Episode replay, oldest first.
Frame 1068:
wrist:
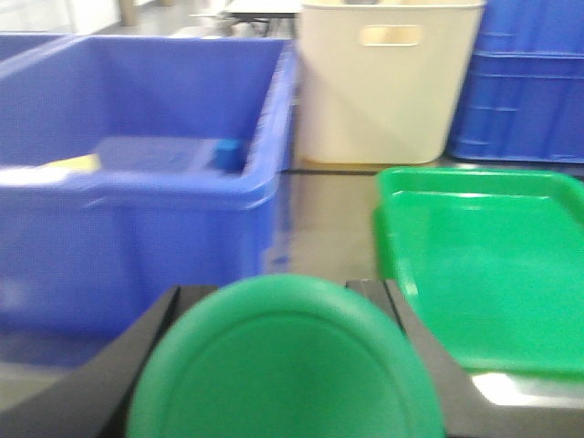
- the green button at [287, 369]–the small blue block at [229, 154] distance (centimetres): 58.0
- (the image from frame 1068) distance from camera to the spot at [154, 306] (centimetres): 10.7
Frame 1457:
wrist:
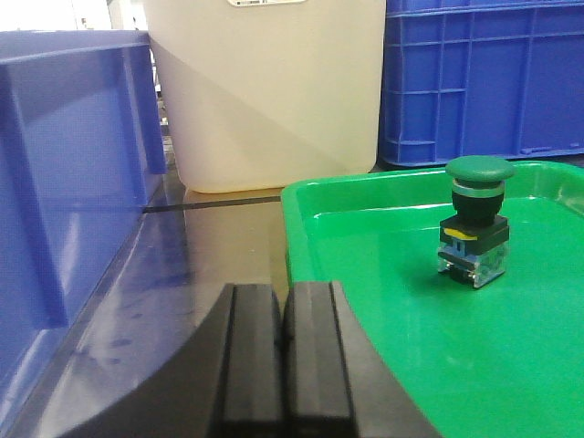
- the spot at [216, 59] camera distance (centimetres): 42.5
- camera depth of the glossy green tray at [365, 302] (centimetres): 27.7
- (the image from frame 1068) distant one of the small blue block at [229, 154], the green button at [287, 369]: small blue block
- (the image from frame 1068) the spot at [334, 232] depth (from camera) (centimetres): 53.8
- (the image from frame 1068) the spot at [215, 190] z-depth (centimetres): 29.6
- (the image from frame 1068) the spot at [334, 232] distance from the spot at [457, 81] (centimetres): 29.0
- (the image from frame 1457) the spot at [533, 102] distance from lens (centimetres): 49.2
